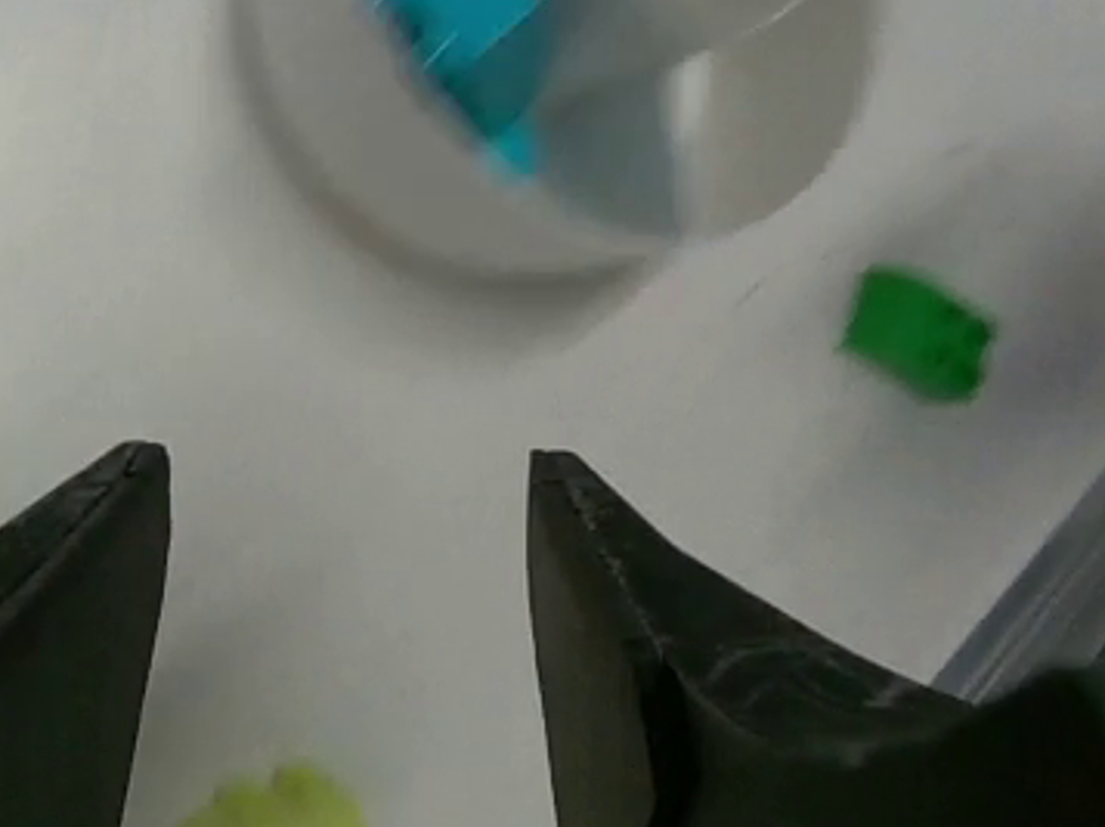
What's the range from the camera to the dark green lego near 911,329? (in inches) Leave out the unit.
16.2
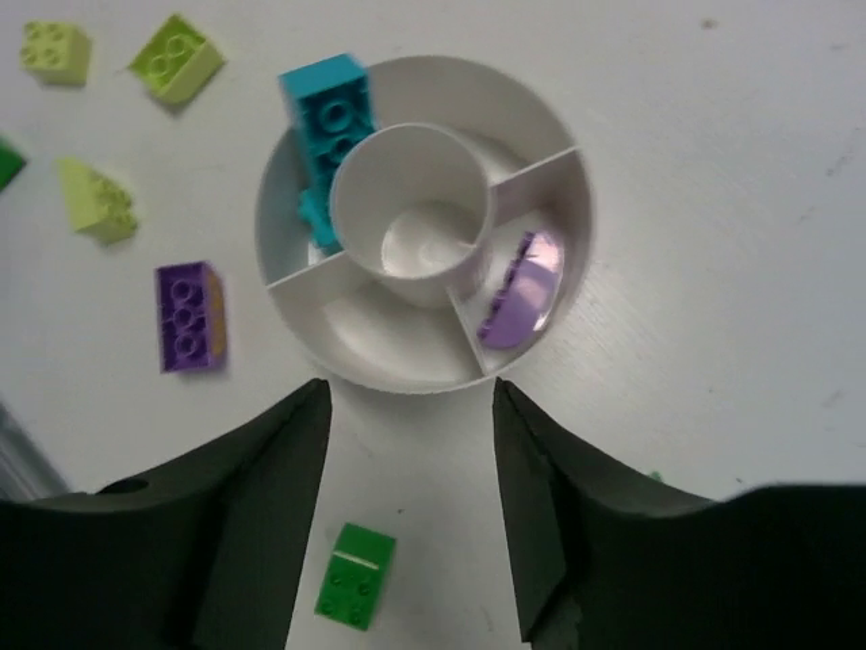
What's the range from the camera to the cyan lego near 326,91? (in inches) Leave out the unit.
8.3
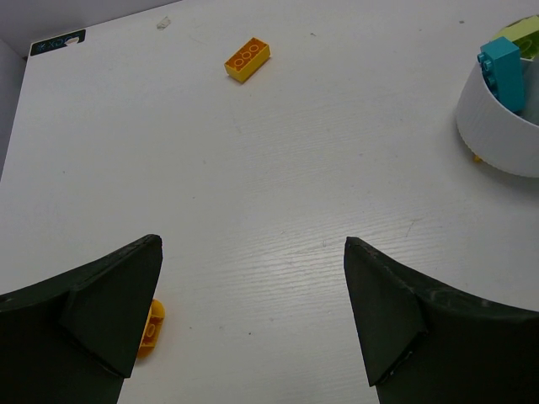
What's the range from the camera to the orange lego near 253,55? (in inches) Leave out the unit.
19.0
